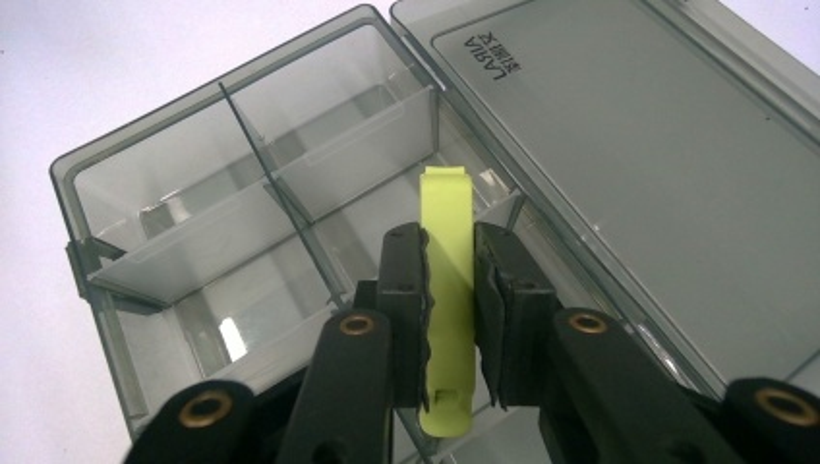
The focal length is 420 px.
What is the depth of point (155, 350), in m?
0.147
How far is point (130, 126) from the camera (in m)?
0.146
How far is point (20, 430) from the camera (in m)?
0.153
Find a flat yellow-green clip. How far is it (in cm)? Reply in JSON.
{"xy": [445, 290], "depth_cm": 8.9}
